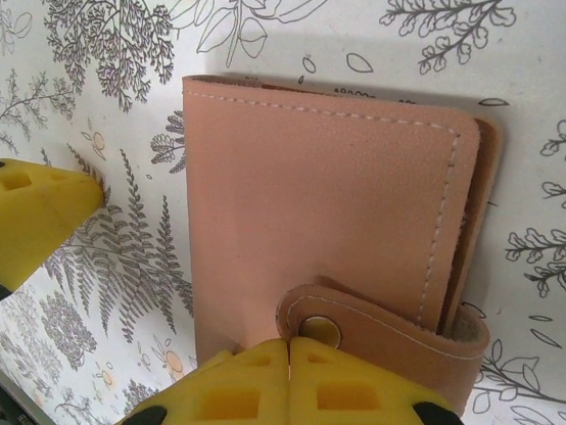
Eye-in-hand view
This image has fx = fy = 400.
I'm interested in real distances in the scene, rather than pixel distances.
Please estimate how far the point at <257, 147> lies from the point at <337, 36>.
0.031 metres.
how much farther is the point at <113, 265> compared to the point at <218, 148>
0.087 metres.
How far is the point at <113, 265> located from the point at <475, 265>?
0.157 metres.
I'd like the distance from the camera to the point at <436, 11>.
0.076 metres.
